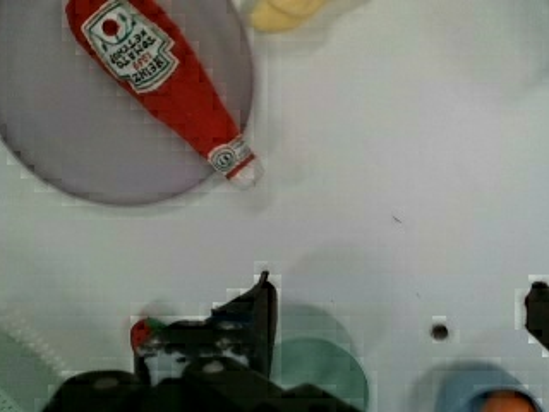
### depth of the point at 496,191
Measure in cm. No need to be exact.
About 51 centimetres

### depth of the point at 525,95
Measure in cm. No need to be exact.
About 49 centimetres

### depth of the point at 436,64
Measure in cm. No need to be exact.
About 49 centimetres

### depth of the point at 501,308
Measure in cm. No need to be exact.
About 49 centimetres

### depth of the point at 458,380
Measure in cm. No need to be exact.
About 48 centimetres

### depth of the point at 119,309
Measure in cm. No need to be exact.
About 52 centimetres

